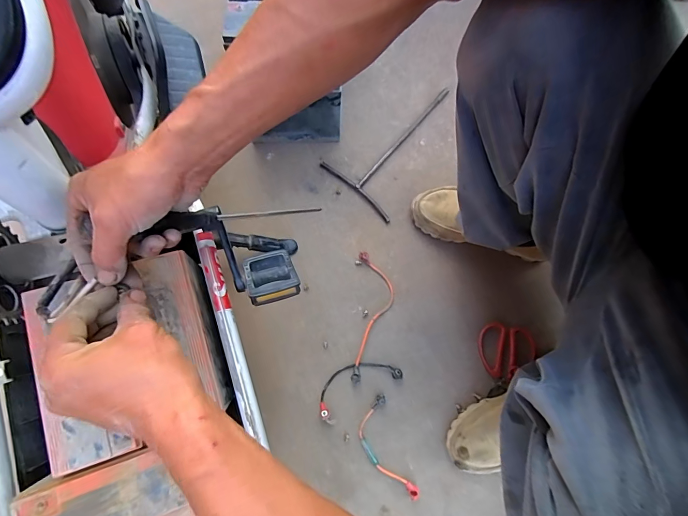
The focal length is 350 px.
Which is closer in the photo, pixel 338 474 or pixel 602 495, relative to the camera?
pixel 602 495

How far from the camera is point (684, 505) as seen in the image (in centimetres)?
19.1

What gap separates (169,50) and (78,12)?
114 millimetres

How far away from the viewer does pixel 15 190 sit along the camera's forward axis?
0.951 feet

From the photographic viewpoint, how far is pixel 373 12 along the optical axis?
0.845ft

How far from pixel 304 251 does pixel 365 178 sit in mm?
189

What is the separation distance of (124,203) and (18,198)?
117mm

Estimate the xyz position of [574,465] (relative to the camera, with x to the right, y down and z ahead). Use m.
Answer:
(0.152, 0.137, 0.230)

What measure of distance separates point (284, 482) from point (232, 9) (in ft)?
2.204

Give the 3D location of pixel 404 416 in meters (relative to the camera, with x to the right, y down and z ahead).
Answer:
(0.108, 0.282, 0.619)

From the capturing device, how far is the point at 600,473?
0.218m

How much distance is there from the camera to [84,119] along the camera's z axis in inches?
17.00

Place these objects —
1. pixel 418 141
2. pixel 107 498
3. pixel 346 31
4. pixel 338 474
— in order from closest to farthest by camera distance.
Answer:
pixel 346 31 → pixel 107 498 → pixel 338 474 → pixel 418 141

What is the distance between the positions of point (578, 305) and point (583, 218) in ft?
0.540

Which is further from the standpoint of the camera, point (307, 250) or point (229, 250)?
point (307, 250)

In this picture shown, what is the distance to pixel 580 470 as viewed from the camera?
0.738 feet

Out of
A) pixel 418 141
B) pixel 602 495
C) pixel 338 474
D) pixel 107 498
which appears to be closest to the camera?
pixel 602 495

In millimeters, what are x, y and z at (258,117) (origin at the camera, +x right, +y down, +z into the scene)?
(-70, -116, 288)

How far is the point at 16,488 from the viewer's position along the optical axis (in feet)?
1.128

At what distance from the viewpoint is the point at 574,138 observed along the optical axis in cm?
27.3

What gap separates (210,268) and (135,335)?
0.504ft

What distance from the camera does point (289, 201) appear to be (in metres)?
0.693

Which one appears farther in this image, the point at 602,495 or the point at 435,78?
the point at 435,78
